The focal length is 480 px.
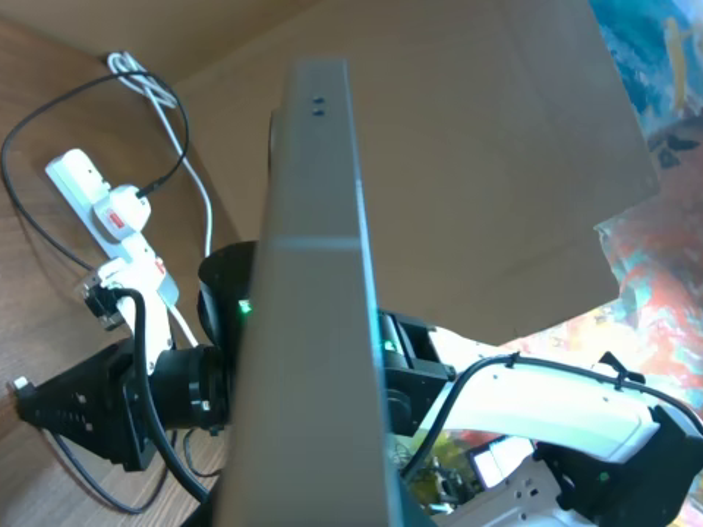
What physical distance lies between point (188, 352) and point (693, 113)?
2.695 metres

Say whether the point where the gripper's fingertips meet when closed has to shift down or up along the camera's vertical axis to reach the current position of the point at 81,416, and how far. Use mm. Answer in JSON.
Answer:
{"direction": "down", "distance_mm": 70}

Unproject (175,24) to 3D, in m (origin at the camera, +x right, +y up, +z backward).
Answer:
(-0.284, 0.386, -0.738)

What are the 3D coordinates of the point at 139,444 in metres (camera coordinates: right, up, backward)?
(-0.134, -0.115, -0.288)

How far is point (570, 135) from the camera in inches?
36.44

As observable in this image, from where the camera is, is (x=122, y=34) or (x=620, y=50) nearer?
(x=122, y=34)

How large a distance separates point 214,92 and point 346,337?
38.81 inches

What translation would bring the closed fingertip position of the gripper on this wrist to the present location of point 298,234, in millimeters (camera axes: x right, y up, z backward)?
(0, 39, 11)

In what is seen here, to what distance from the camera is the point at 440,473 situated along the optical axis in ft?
7.939

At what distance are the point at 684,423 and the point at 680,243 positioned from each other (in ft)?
7.958

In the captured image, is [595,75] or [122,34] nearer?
[122,34]

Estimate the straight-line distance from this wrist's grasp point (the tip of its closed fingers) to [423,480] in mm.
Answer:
2448

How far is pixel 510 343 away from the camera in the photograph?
101.8cm

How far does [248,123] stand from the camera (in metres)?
0.950

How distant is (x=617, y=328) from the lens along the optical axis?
244.4 cm

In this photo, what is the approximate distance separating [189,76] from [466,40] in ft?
1.784

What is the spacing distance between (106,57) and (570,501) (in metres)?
0.834

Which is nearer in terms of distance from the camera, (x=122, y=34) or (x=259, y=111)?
(x=122, y=34)

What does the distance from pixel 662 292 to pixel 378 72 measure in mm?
2143

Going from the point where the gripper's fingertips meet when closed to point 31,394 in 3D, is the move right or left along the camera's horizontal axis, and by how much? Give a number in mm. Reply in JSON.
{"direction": "left", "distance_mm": 218}

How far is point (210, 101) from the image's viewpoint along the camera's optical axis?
0.947 metres

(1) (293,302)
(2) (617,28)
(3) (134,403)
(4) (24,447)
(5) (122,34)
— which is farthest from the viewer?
(2) (617,28)

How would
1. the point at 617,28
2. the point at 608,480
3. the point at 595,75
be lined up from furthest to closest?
1. the point at 617,28
2. the point at 595,75
3. the point at 608,480

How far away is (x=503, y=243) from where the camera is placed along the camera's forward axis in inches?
38.45

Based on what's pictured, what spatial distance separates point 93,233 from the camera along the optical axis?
49.0cm

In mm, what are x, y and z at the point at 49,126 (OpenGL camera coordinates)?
(-342, 155, -504)

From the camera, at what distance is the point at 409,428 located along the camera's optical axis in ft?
1.024
